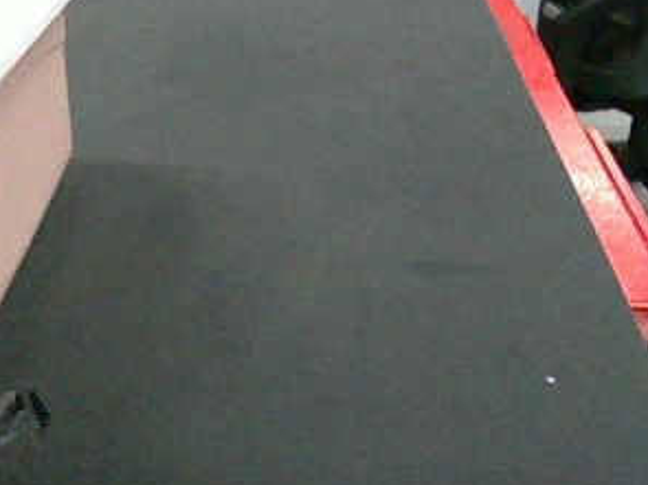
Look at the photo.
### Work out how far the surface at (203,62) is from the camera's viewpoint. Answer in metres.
Roughly 0.775 metres.

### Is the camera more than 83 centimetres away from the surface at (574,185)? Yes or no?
No.

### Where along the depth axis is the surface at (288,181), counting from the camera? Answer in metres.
Roughly 0.593 metres.

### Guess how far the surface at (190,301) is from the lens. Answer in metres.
Roughly 0.478 metres.

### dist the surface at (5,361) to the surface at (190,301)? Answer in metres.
Roughly 0.099 metres.

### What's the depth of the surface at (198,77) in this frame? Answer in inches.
Roughly 29.3 inches.

